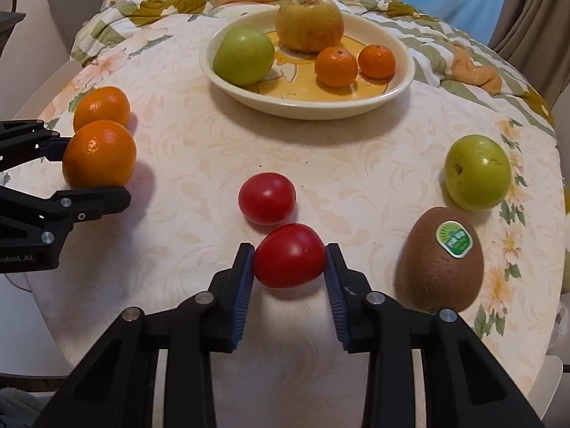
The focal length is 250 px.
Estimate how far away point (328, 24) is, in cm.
19.7
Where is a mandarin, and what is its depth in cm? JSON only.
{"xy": [99, 156], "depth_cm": 11.8}
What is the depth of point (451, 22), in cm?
89.3
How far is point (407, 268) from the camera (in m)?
0.113
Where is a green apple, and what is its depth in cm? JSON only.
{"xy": [476, 165], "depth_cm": 12.6}
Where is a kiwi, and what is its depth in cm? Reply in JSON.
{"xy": [440, 269], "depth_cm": 9.8}
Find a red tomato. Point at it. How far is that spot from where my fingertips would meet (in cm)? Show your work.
Where the fingertips would meet: at (289, 257), depth ≈ 12.9 cm
Red tomato: at (290, 258), depth ≈ 10.7 cm
Forward = object depth - fingertip depth = 10.7 - 12.9 = -2.2 cm
Right of the fingertips ≈ 0.0 cm
Down from the fingertips ≈ -0.6 cm
Distance = sqrt(forward^2 + right^2 + down^2) = sqrt((-2.2)^2 + 0.0^2 + (-0.6)^2) = 2.3 cm
